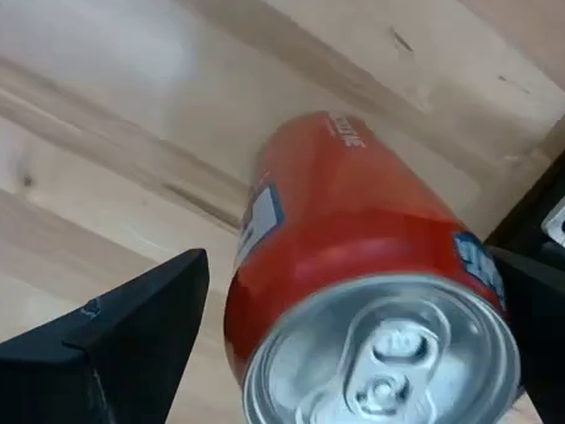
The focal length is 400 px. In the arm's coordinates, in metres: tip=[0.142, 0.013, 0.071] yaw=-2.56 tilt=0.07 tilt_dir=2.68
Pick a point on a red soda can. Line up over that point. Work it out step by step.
Red soda can: pixel (369, 337)
Where the gripper would land: (351, 270)
Error right in the image ~ -0.002 m
Error up in the image ~ 0.008 m, after correcting for the viewing angle (in raw pixels, the point is below the landing spot)
Image right, in the arm's axes = (cos(yaw), sin(yaw)) = (cos(-2.56), sin(-2.56)) = (-0.836, -0.549)
Image up, in the arm's axes = (-sin(yaw), cos(yaw)) = (0.549, -0.836)
Move = error right * image right + error up * image up = -0.002 * (-0.836, -0.549) + 0.008 * (0.549, -0.836) = (0.006, -0.006) m
Target = tip + move = (0.142, 0.013) + (0.006, -0.006) = (0.148, 0.007) m
Distance to move = sqrt(0.006**2 + (-0.006)**2) = 0.008 m
Lined up already (within 0.02 m)? 0.008 < 0.02, so yes
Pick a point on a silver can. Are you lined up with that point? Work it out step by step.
Silver can: pixel (391, 351)
Where the gripper would land: (351, 270)
Error right in the image ~ 0.004 m
Error up in the image ~ 0.004 m
Image right, in the arm's axes = (cos(yaw), sin(yaw)) = (cos(-2.56), sin(-2.56)) = (-0.836, -0.549)
Image up, in the arm's axes = (-sin(yaw), cos(yaw)) = (0.549, -0.836)
Move = error right * image right + error up * image up = 0.004 * (-0.836, -0.549) + 0.004 * (0.549, -0.836) = (-0.001, -0.006) m
Target = tip + move = (0.142, 0.013) + (-0.001, -0.006) = (0.141, 0.007) m
Distance to move = sqrt((-0.001)**2 + (-0.006)**2) = 0.006 m
Lined up (within 0.02 m)? 0.006 < 0.02, so yes
